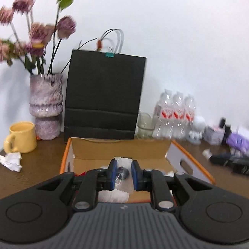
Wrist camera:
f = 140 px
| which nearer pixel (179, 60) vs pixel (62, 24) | pixel (62, 24) |
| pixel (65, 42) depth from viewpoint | 473 millimeters |
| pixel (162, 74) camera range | 588 millimeters |
